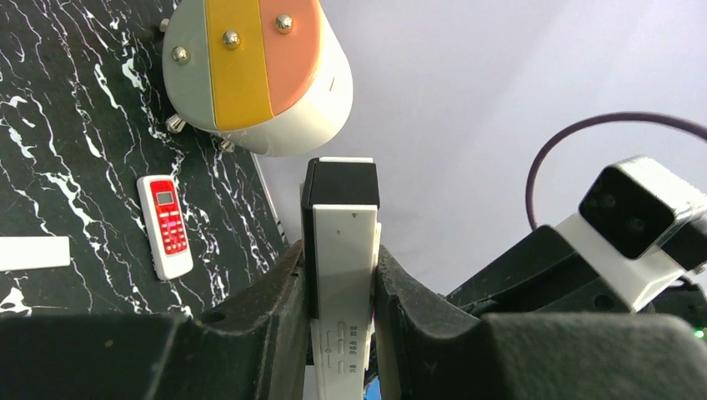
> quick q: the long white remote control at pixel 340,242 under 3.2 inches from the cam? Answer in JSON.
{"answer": false}
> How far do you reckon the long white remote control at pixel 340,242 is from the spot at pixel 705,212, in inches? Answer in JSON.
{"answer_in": 7.4}
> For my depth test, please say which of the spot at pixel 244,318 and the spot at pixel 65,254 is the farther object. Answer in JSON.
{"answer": "spot at pixel 65,254"}
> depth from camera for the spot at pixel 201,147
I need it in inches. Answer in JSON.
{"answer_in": 23.1}
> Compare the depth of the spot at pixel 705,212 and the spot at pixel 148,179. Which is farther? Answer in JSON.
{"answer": "spot at pixel 148,179"}
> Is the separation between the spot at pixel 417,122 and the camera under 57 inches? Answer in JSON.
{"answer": true}
